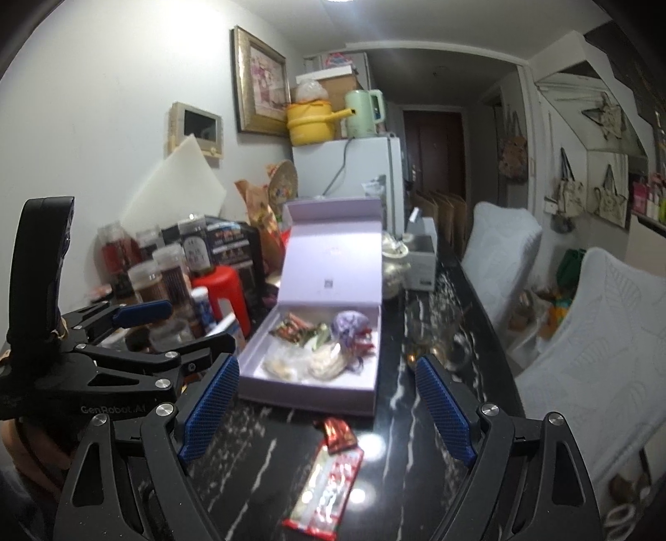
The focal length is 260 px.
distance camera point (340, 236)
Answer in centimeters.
Approximately 59.7 cm.
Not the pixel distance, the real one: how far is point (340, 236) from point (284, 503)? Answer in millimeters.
roughly 531 mm
